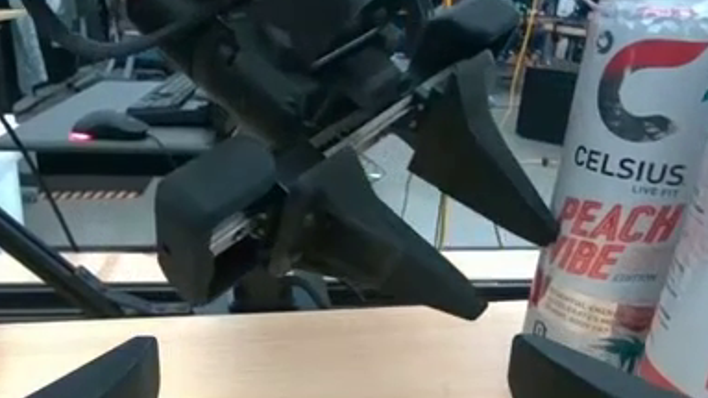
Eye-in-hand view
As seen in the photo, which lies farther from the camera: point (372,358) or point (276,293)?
point (276,293)
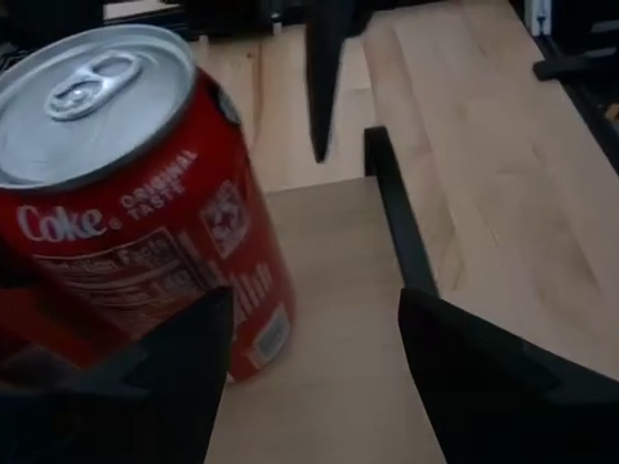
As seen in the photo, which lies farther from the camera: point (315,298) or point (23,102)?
point (315,298)
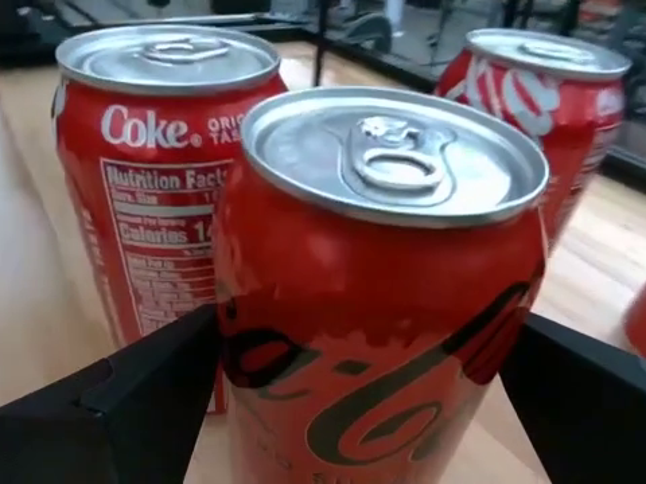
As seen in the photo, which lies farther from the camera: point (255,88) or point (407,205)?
point (255,88)
